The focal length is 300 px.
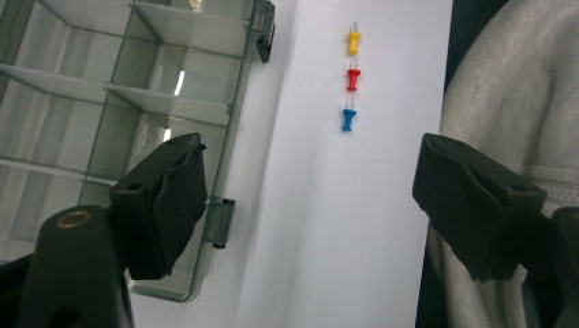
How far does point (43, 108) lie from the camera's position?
0.188 m

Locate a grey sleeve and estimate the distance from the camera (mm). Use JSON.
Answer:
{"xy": [512, 103], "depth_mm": 233}

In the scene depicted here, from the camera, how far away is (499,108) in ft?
0.760

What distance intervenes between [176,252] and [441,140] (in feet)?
0.287

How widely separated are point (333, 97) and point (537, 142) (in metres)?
0.156

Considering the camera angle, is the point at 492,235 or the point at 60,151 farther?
the point at 60,151

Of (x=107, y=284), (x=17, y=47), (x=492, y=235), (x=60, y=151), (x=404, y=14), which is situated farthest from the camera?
(x=404, y=14)

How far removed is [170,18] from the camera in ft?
0.543

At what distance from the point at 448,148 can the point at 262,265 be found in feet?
0.433

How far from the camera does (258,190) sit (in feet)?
0.618

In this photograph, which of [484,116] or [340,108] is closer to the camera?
[340,108]

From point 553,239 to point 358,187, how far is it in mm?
129

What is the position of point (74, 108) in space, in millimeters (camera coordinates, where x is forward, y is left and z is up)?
(189, 138, 35)

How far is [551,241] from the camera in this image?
64 millimetres

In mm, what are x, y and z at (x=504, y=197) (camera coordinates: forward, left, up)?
(70, -51, -8)

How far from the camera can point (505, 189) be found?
70 millimetres

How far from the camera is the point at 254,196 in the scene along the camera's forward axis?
18.8 cm

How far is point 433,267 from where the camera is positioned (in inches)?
8.13
